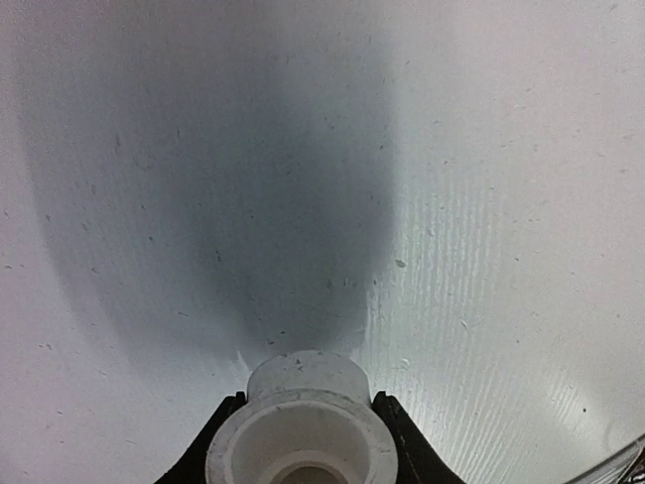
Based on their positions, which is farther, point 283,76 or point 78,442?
point 78,442

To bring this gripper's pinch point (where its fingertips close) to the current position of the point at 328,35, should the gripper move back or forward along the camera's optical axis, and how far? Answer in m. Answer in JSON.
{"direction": "back", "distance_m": 0.018}

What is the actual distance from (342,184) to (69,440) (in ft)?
0.619

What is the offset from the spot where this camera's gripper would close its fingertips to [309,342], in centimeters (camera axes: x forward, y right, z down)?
(1.6, -0.2, -1.7)

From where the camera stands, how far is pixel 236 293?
3.95 inches

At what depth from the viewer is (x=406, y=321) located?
109 millimetres

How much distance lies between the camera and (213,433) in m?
0.068

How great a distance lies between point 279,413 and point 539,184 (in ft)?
0.336

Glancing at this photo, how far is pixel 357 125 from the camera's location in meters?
0.085

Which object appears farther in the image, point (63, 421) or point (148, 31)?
point (63, 421)

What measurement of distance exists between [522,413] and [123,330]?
19.2 cm

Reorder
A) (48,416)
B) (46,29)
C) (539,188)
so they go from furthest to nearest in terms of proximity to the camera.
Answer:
(48,416)
(539,188)
(46,29)

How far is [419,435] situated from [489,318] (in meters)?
0.062

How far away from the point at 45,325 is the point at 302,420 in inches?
4.14

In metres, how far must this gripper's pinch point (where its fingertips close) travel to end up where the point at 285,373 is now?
0.019

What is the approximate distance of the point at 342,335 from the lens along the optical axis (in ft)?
0.359

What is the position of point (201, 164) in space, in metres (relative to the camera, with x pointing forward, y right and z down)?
(0.086, -0.030, -0.019)

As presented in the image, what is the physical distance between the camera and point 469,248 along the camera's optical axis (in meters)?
0.101

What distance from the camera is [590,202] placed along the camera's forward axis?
99mm

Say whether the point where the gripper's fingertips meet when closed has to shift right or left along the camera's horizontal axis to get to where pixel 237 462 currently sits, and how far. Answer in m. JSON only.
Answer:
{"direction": "left", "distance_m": 0.017}

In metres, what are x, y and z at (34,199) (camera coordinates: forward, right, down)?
(0.084, -0.089, -0.012)

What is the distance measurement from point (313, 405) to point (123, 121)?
0.280 feet

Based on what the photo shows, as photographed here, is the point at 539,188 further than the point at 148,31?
Yes

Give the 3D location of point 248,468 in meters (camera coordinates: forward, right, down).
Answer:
(0.065, -0.015, 0.053)

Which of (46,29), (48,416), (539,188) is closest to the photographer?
(46,29)

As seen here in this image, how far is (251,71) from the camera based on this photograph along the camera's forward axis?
78 mm

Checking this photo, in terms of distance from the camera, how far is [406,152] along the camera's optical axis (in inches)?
3.49
